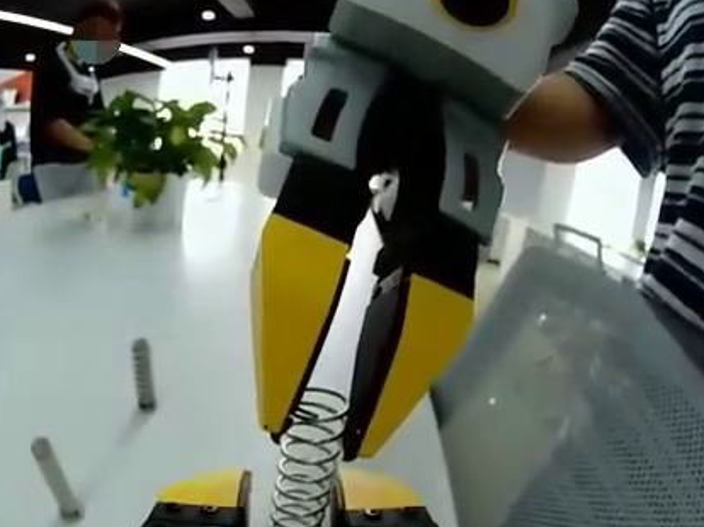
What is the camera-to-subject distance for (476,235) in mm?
104

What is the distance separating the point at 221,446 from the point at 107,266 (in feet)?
1.377

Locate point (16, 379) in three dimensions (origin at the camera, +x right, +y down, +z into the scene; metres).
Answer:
(-0.280, 0.092, 0.191)

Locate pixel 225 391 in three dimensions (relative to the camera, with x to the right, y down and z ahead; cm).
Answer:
(-10.0, 10.2, 26.2)

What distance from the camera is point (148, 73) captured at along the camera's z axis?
4382 millimetres

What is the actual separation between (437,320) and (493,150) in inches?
2.99

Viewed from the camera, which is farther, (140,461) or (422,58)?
(140,461)

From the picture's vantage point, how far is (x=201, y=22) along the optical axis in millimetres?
3749

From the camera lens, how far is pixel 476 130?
0.125 meters

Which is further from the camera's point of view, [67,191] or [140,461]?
[67,191]

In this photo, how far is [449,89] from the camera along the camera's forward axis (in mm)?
125

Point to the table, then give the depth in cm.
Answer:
(145, 374), 20.9 cm

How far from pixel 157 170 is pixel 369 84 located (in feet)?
2.347

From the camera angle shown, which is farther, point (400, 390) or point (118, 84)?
point (118, 84)

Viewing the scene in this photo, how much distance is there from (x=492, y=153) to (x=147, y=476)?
245 mm

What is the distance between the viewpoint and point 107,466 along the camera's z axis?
0.157 metres

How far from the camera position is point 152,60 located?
166.57 inches

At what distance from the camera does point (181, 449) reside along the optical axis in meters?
0.192
